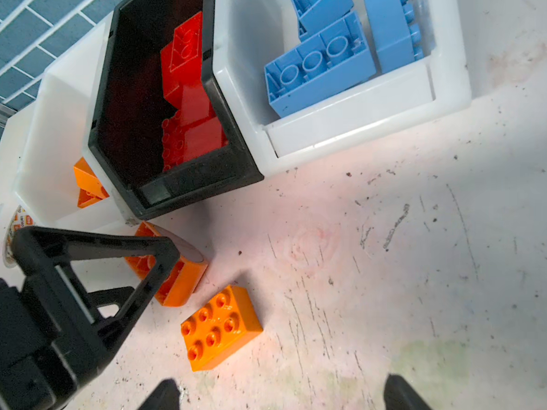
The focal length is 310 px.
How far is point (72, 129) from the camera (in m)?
0.34
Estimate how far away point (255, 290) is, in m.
0.22
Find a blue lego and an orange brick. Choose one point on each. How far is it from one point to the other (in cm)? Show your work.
Blue lego: pixel (328, 65), depth ≈ 19.4 cm
Orange brick: pixel (220, 328), depth ≈ 20.1 cm
Offset in the image plane ≈ 17.0 cm
Depth offset = 20.1 − 19.4 = 0.7 cm
Distance = √(offset in the image plane² + depth offset²) = √(17.0² + 0.7²) = 17.0 cm
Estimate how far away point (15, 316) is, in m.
0.12
